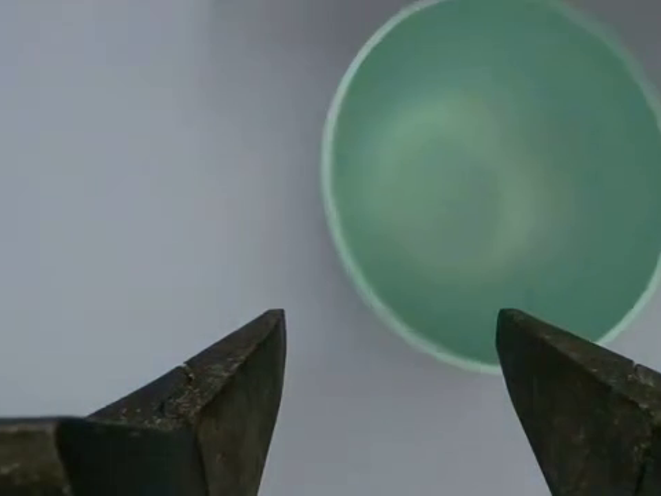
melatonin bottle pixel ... No melatonin bottle visible
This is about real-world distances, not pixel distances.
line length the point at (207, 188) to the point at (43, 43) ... 4 inches
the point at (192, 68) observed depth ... 9 inches
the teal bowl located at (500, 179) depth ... 10 inches
